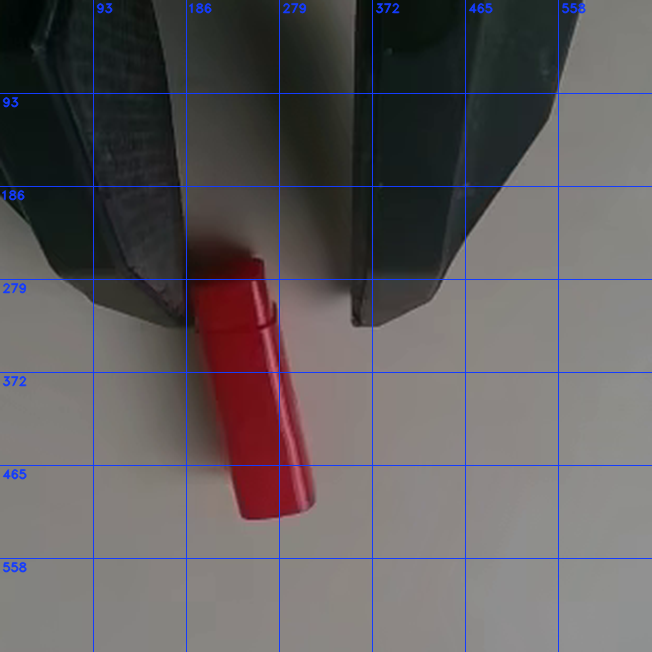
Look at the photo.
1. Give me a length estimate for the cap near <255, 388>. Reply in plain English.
Roughly 0.032 m.
